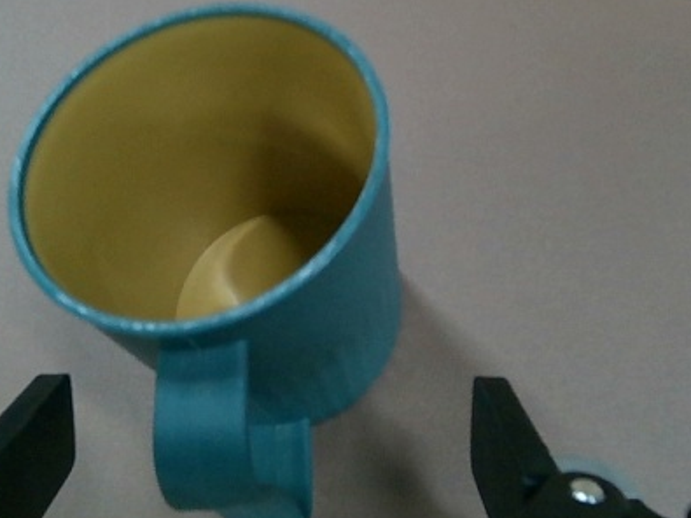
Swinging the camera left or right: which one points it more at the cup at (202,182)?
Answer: left
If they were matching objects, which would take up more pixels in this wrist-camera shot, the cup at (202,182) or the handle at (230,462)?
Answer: the handle
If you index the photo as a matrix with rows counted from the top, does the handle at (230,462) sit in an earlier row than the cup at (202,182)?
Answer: no
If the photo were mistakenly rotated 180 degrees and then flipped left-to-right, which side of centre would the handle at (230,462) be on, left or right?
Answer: left
